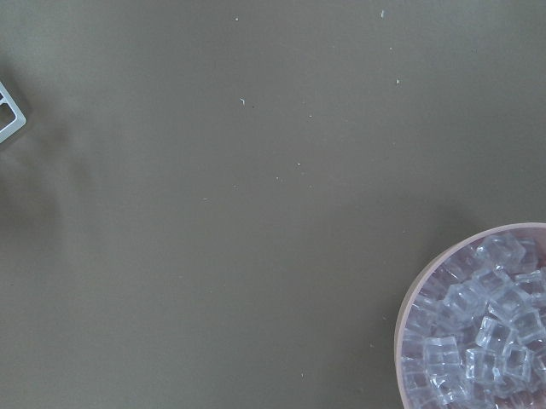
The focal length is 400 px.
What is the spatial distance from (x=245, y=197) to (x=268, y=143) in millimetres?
58

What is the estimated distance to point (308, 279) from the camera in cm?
38.1

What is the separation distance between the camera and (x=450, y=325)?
309 millimetres

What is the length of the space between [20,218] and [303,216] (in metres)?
0.283

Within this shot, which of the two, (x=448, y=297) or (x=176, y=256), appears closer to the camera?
(x=448, y=297)

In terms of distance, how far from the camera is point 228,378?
1.241 feet

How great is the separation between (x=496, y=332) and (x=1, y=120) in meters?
0.499

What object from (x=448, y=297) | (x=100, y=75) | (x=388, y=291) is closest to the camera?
(x=448, y=297)

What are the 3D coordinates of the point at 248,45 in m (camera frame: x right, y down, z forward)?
(-0.025, -0.163, 0.400)

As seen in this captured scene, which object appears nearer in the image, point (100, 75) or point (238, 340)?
point (238, 340)

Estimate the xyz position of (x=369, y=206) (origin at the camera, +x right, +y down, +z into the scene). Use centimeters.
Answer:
(9.3, 0.0, 38.3)

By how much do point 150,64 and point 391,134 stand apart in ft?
0.824

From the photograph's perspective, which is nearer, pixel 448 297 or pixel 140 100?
pixel 448 297

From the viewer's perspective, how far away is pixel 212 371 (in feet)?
1.244

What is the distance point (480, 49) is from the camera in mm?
389

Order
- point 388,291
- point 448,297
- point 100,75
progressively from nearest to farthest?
point 448,297 → point 388,291 → point 100,75

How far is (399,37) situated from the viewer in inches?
15.49

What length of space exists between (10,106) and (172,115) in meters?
0.161

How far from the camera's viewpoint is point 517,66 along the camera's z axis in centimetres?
38.6

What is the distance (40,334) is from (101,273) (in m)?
0.085

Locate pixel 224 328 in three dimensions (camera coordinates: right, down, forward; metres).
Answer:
(-0.047, 0.117, 0.381)

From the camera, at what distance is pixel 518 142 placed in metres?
0.381

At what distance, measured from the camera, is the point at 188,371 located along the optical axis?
0.380 metres
